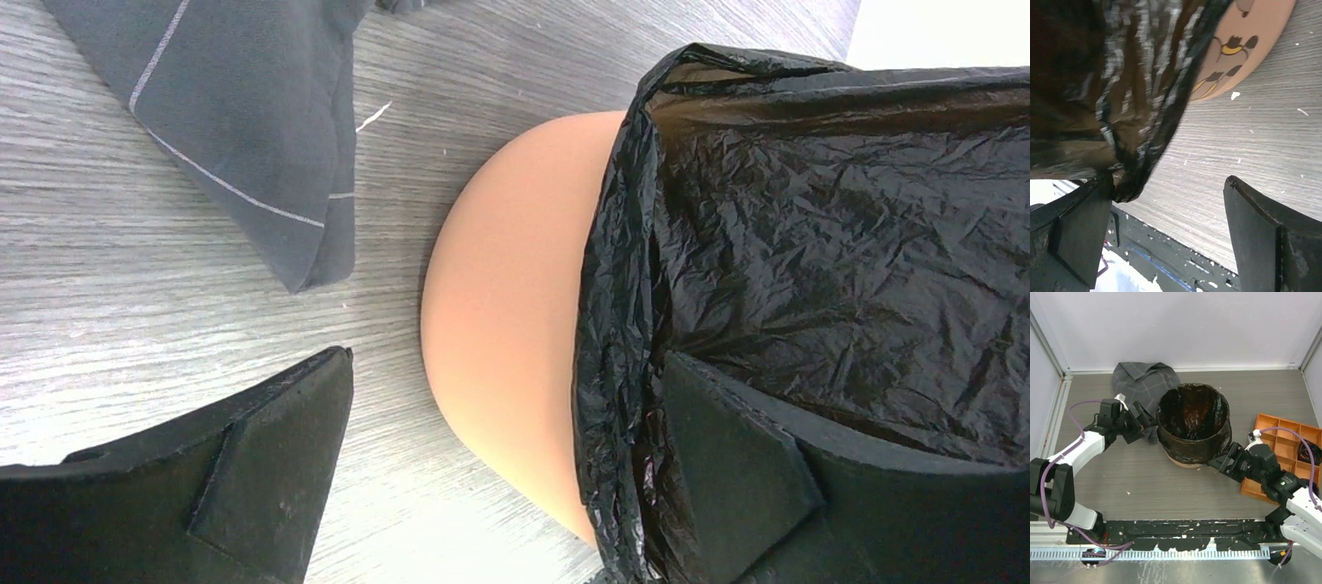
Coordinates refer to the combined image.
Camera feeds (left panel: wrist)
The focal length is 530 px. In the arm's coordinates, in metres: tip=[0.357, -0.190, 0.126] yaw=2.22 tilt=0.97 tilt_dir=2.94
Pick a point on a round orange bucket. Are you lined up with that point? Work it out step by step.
Round orange bucket: pixel (511, 315)
Going straight down, the gripper lands at: (322, 287)
Offset right in the picture ≈ 0.034 m
Offset up in the picture ≈ -0.003 m
Picture right, in the arm's axes = (cos(yaw), sin(yaw)) = (cos(2.22), sin(2.22)) = (-0.605, 0.797)
Picture up, in the arm's axes = (-sin(yaw), cos(yaw)) = (-0.797, -0.605)
Move = offset right × picture right + offset up × picture up = 0.034 × (-0.605, 0.797) + (-0.003) × (-0.797, -0.605) = (-0.018, 0.029) m
Goal = tip + move = (0.357, -0.190) + (-0.018, 0.029) = (0.339, -0.161) m
Distance to move = √((-0.018)² + 0.029²) = 0.034 m
Lined up (within 0.02 m)? 0.034 ≥ 0.02, so no
